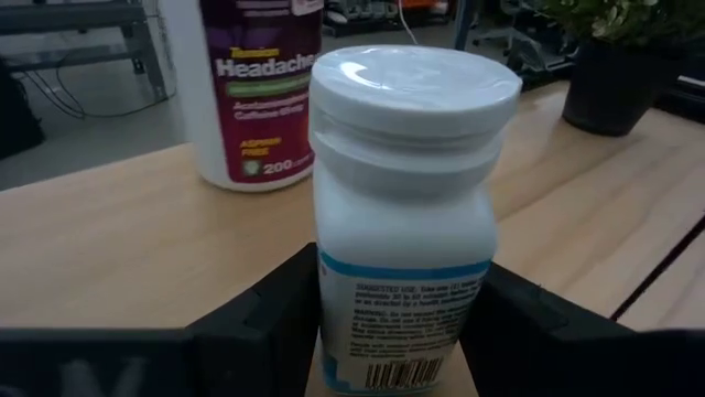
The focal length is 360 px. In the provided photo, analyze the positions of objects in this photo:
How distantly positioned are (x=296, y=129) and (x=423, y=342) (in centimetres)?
10.8

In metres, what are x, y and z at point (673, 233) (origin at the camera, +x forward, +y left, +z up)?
(0.233, -0.211, -0.021)

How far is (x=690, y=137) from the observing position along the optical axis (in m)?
0.348

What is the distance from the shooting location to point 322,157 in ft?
0.213

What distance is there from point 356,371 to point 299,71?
112mm

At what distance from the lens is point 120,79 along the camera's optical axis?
225.7 cm

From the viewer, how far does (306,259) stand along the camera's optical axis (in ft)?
0.300

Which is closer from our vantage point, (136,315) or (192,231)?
(136,315)

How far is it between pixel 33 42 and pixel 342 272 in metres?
2.939

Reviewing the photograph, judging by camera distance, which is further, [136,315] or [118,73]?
[118,73]

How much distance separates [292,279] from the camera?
0.260 ft

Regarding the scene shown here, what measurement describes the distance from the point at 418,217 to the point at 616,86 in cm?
36.3

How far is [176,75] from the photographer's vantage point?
0.143 metres

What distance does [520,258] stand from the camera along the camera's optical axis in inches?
8.05

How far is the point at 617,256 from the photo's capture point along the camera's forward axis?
0.697 feet

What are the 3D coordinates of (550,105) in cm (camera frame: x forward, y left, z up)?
(38.5, -21.3, 10.5)

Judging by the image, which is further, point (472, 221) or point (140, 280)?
point (140, 280)
